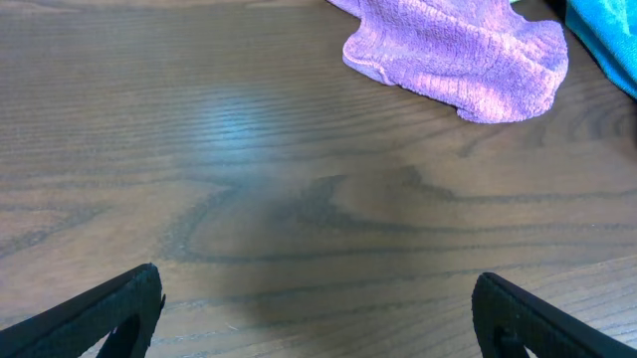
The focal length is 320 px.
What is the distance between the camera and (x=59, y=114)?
22.4cm

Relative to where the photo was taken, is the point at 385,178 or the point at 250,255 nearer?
the point at 250,255

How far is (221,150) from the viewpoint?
0.230 meters

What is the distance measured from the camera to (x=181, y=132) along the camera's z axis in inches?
9.11

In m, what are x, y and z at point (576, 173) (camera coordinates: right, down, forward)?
(0.217, -0.003, 0.266)

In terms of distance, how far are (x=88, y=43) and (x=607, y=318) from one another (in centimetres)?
43.0

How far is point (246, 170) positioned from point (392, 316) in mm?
135

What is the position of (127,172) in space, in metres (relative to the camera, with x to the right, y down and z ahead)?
(-0.125, -0.003, 0.214)

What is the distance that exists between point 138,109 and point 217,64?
0.071m

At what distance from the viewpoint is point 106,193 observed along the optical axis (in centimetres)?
20.6

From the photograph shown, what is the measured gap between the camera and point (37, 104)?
0.225 metres

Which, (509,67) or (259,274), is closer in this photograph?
(259,274)

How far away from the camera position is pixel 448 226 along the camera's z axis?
23.0cm

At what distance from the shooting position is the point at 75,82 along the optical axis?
23.7cm

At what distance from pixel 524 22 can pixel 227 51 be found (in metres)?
0.284

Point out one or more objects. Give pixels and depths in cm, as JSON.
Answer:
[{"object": "cloth", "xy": [458, 55], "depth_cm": 25.1}]

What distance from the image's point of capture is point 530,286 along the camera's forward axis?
0.219 meters

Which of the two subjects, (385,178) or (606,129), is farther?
(606,129)
